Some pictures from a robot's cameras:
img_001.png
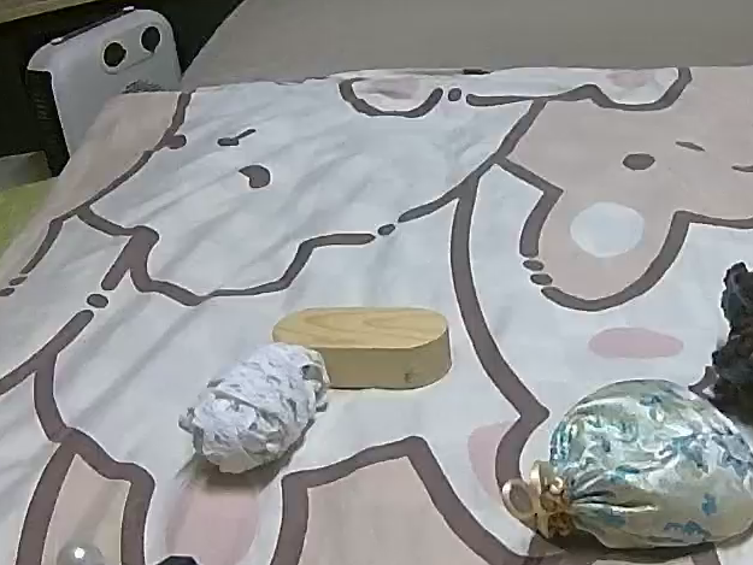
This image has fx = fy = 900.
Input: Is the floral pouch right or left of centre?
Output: right
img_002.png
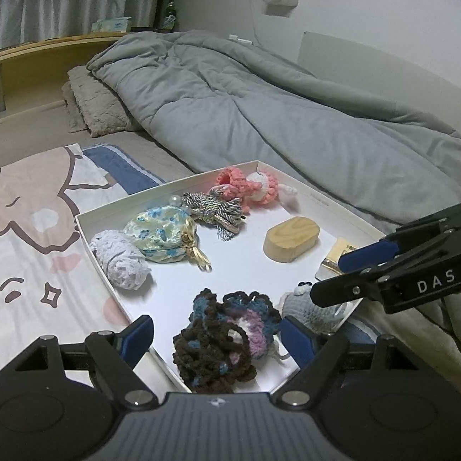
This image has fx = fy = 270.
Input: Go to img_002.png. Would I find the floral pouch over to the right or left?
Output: left
